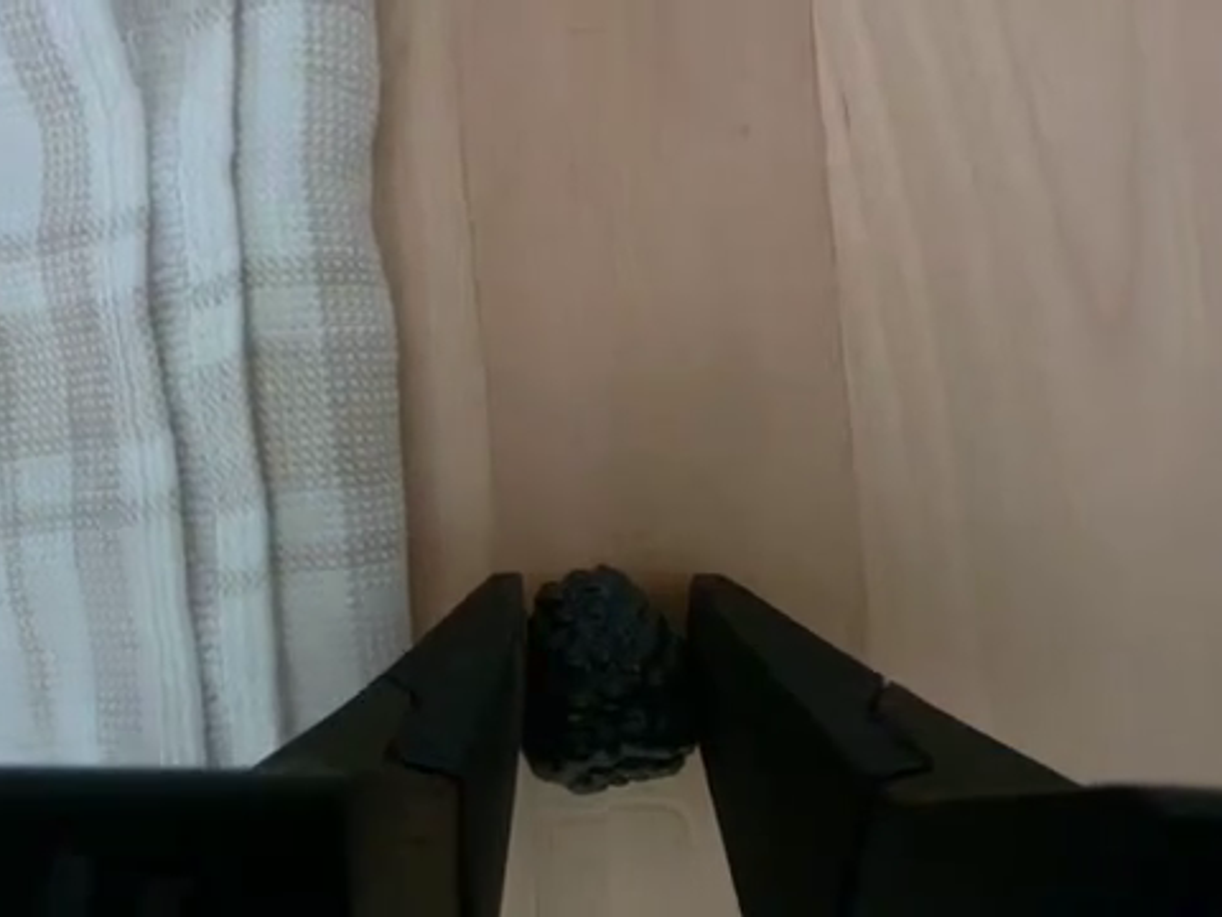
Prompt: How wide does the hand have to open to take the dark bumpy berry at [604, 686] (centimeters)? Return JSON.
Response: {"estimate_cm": 1.7}

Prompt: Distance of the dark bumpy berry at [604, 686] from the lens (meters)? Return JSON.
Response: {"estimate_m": 0.085}

